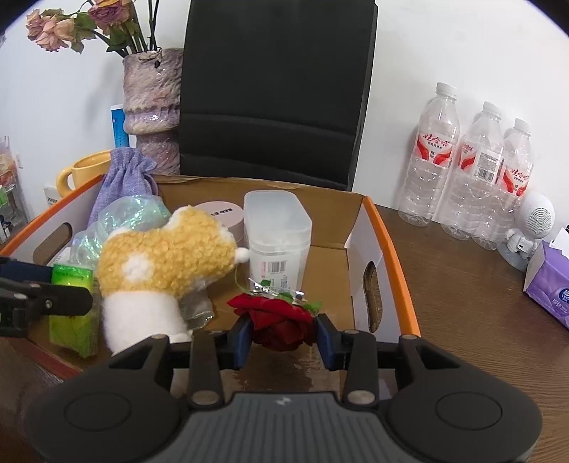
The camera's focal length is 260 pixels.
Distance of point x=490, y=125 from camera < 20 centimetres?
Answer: no
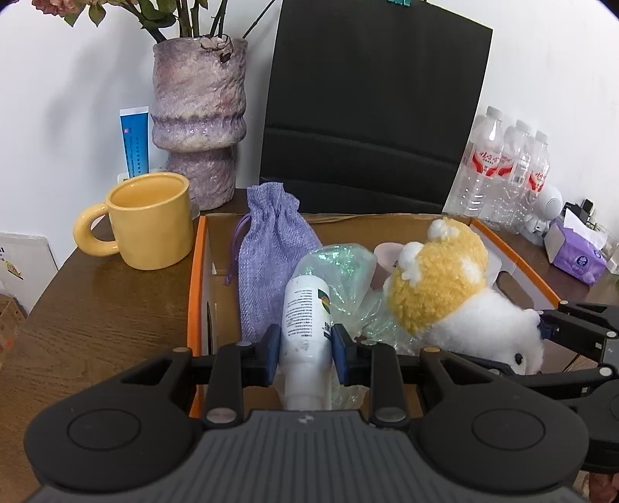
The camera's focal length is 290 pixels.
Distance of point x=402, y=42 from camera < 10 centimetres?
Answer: no
